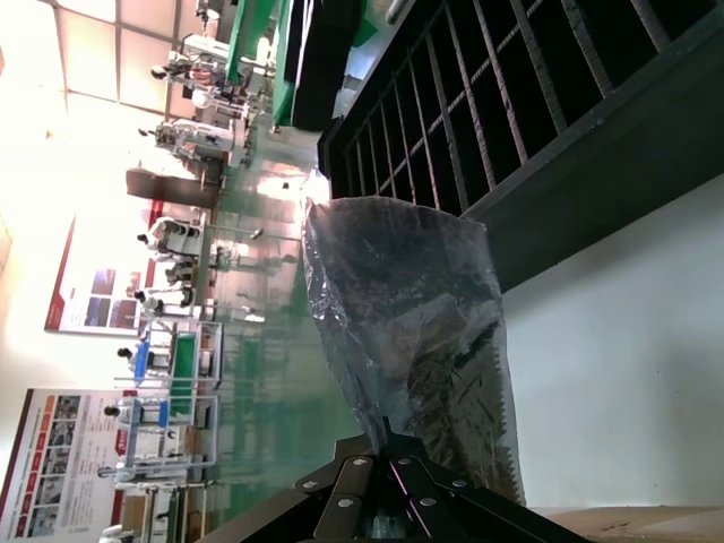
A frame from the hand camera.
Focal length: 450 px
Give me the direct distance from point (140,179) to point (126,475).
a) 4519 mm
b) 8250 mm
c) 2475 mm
a
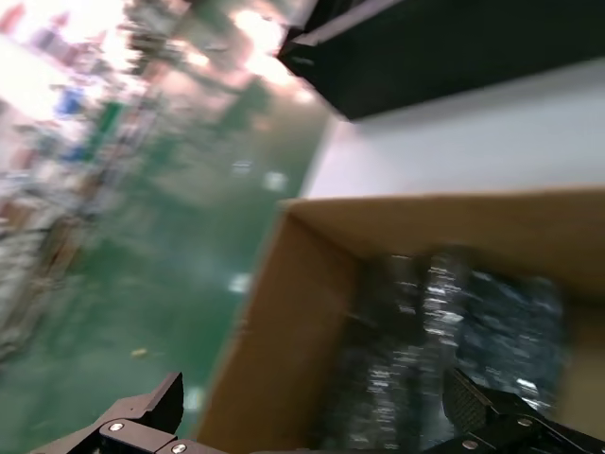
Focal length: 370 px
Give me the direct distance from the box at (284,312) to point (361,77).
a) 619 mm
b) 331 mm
b
